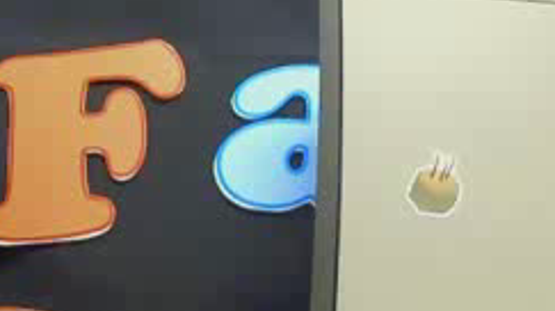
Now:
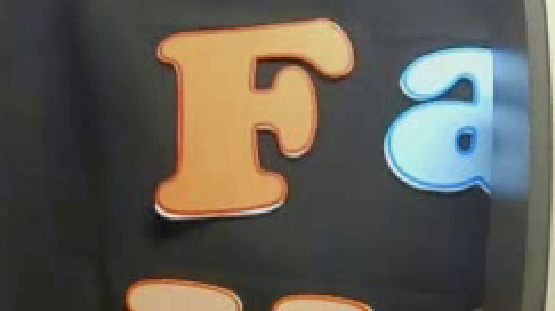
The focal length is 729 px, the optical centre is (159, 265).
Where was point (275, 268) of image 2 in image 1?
[104, 293]
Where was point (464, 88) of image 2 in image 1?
[296, 105]
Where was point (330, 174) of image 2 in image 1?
[158, 197]
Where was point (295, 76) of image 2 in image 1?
[126, 98]
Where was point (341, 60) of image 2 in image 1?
[172, 80]
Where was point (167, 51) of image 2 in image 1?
[0, 75]
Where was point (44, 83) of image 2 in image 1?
out of view
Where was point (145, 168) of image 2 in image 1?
out of view
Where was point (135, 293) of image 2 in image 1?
out of view
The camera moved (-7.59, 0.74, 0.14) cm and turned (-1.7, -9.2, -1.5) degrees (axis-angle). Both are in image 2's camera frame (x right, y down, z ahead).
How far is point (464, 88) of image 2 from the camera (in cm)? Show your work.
Match in image 1: (296, 105)
Lens distortion: too large to triangulate
Depth by eye ≈ 94.4 cm
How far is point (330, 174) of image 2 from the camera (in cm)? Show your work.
Match in image 1: (158, 197)
Lens distortion: too large to triangulate
Depth by eye ≈ 99.3 cm
